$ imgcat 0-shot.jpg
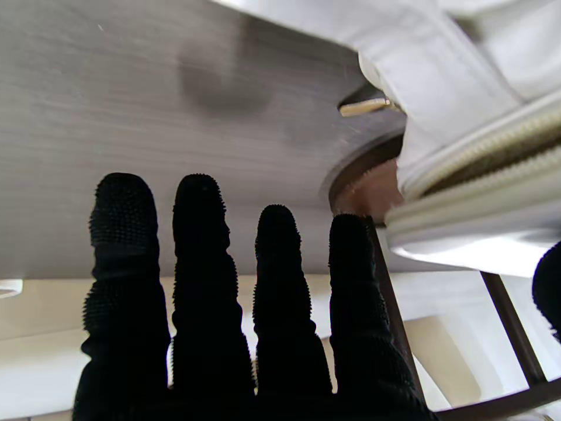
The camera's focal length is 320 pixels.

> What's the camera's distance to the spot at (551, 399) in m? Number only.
0.251
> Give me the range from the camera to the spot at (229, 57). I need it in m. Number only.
0.129
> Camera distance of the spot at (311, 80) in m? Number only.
0.148
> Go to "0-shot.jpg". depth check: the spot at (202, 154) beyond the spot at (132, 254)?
yes
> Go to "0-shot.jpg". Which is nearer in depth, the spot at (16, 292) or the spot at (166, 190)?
spot at (166, 190)
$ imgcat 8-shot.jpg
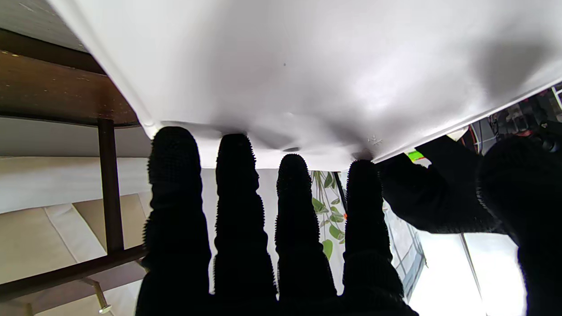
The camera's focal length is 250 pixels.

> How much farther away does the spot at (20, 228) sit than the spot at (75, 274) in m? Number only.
0.120
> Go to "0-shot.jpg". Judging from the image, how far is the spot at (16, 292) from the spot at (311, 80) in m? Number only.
0.360
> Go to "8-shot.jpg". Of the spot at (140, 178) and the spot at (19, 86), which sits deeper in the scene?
spot at (140, 178)
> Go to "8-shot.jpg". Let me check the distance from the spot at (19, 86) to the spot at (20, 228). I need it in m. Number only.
0.274
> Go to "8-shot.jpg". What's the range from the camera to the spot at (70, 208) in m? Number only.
0.390
